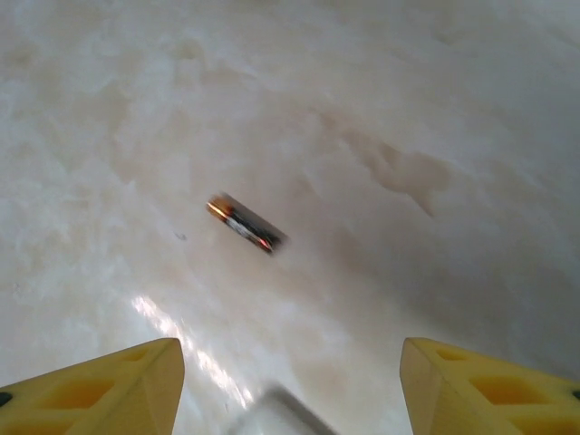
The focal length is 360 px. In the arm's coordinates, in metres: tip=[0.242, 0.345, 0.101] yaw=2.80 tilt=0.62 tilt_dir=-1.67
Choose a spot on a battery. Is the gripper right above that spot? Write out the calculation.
Battery: at (222, 206)
Where the gripper would land: (320, 316)
Error right in the picture: about -0.050 m
Error up in the picture: about 0.058 m
Picture right, in the arm's axes = (cos(yaw), sin(yaw)) = (cos(2.80), sin(2.80)) = (-0.942, 0.335)
Picture up, in the arm's axes = (-sin(yaw), cos(yaw)) = (-0.335, -0.942)
Move = error right * picture right + error up * picture up = -0.050 * (-0.942, 0.335) + 0.058 * (-0.335, -0.942) = (0.028, -0.071) m
Target = tip + move = (0.242, 0.345) + (0.028, -0.071) = (0.270, 0.274) m
Distance to move = sqrt(0.028^2 + (-0.071)^2) = 0.076 m
Lined up (within 0.02 m)? 0.076 >= 0.02, so no
